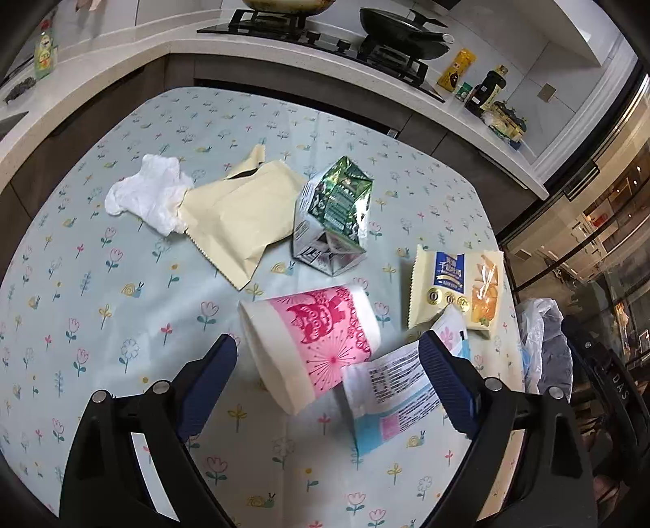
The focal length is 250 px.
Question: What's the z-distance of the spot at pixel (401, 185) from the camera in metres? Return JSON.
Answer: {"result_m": 0.345}

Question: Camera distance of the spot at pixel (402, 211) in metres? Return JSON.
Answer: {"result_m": 0.311}

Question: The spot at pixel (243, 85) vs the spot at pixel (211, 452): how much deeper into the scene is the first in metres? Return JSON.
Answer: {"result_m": 0.374}

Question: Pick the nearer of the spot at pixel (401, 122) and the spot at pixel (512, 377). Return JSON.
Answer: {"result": "spot at pixel (512, 377)"}

